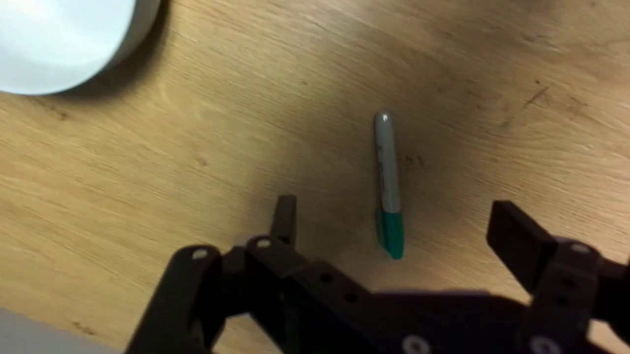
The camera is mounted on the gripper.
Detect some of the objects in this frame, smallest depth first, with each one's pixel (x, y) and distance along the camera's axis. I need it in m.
white bowl: [47, 46], 0.275 m
green capped marker: [389, 218], 0.319 m

